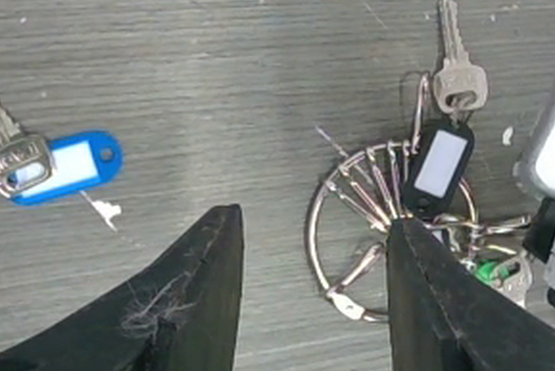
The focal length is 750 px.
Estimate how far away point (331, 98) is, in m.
0.337
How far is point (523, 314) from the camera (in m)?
0.093
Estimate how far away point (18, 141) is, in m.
0.297
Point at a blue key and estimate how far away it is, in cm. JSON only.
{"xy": [85, 156], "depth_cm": 30.4}
